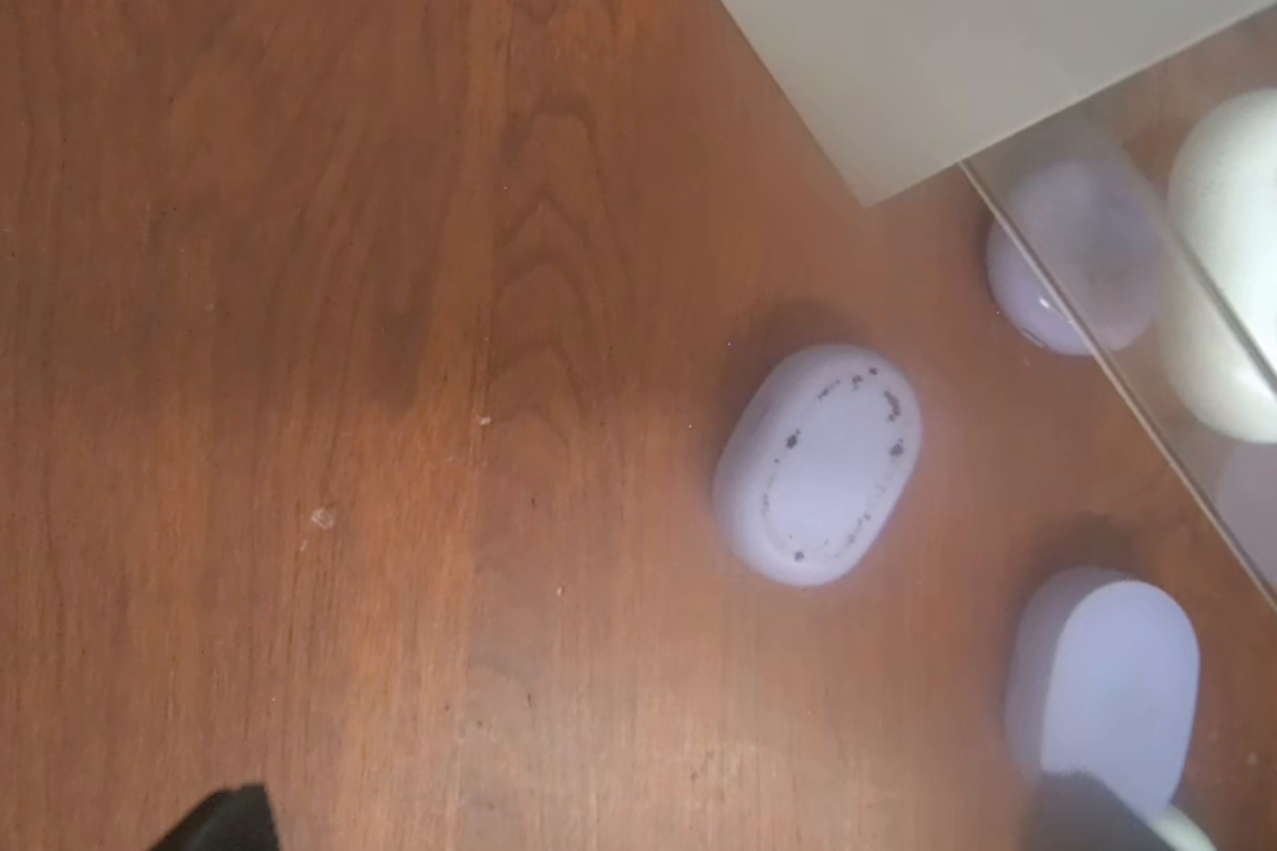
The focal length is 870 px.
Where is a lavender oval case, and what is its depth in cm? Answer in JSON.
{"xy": [820, 458], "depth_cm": 20.6}
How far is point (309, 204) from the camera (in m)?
0.219
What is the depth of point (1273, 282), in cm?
17.1
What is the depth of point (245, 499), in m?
0.215
